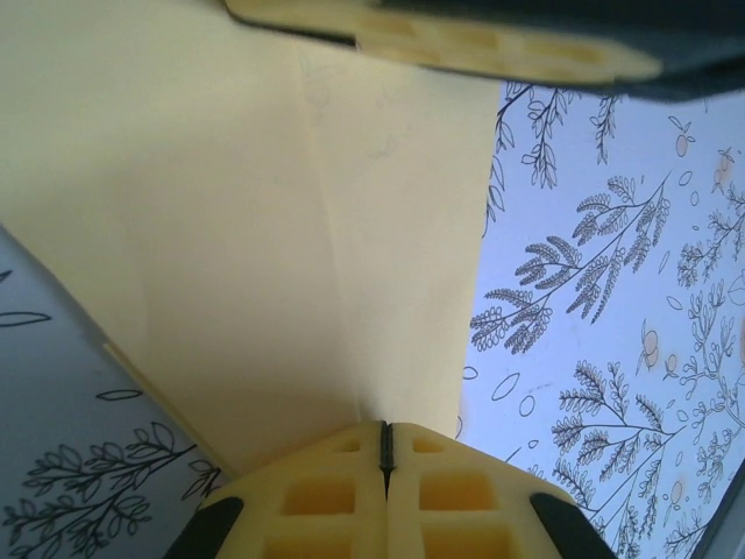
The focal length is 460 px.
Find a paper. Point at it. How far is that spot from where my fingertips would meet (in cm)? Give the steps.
Where the fingertips would meet: pixel (385, 446), depth ≈ 9.4 cm
Paper: pixel (256, 256), depth ≈ 7.3 cm
Ahead = object depth - fingertip depth = 7.3 - 9.4 = -2.1 cm
Right of the fingertips ≈ -2.1 cm
Down from the fingertips ≈ -3.8 cm
Straight-line distance = √(ahead² + right² + down²) = √((-2.1)² + (-2.1)² + (-3.8)²) = 4.8 cm
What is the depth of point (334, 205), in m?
0.078
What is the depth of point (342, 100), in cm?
7.7
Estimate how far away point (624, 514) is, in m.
0.157
